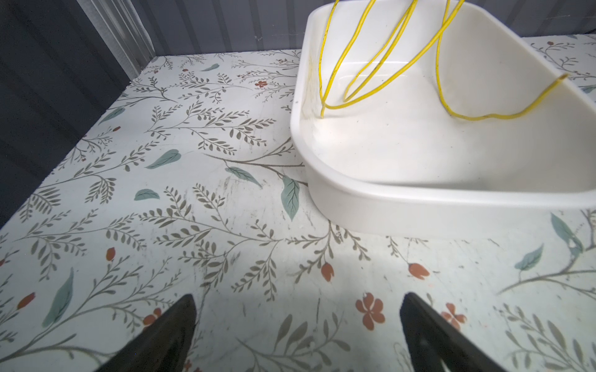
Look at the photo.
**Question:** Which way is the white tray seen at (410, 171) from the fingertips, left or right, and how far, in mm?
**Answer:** 95 mm to the right

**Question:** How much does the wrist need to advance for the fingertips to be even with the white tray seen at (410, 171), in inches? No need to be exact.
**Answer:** Approx. 4 in

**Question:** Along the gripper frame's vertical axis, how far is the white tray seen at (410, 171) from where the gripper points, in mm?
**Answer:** 21 mm up

